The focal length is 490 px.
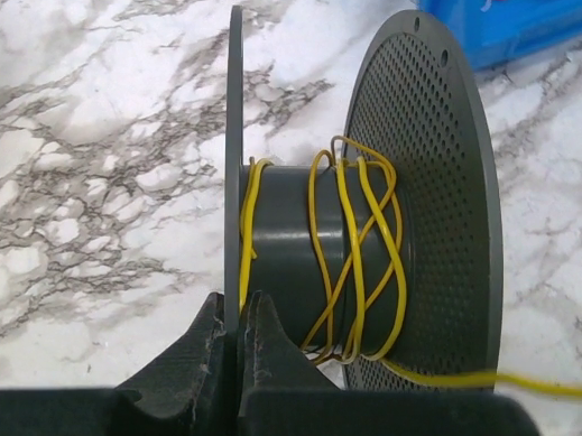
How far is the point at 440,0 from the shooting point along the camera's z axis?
371 mm

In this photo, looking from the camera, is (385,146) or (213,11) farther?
(213,11)

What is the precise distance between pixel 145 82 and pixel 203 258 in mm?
173

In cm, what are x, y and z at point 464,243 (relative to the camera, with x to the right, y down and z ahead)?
(4.7, 0.7, 13.3)

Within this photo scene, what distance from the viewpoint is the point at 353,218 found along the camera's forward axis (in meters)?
0.171

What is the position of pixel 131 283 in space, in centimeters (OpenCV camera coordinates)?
(-12.8, 5.2, 38.2)

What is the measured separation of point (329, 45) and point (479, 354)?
0.353m

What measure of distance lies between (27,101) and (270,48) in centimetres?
23.0

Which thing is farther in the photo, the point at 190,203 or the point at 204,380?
the point at 190,203

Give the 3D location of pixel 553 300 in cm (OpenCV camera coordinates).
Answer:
(18.6, 5.9, 35.0)

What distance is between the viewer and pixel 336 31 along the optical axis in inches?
16.91

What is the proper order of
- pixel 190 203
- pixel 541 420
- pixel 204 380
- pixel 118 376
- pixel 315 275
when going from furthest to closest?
1. pixel 190 203
2. pixel 118 376
3. pixel 541 420
4. pixel 315 275
5. pixel 204 380

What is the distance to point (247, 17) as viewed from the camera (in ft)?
1.455

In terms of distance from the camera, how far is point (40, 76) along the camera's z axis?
448 millimetres

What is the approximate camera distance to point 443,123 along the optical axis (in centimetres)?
14.8

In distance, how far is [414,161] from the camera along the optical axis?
0.165 metres

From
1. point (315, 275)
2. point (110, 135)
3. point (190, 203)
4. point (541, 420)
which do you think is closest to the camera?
point (315, 275)

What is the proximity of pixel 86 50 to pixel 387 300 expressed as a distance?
0.406m

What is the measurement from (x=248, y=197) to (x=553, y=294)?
0.913 ft

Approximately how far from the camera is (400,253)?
169 mm

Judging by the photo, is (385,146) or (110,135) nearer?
(385,146)

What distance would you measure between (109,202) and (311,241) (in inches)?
11.21

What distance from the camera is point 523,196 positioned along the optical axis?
0.373 meters
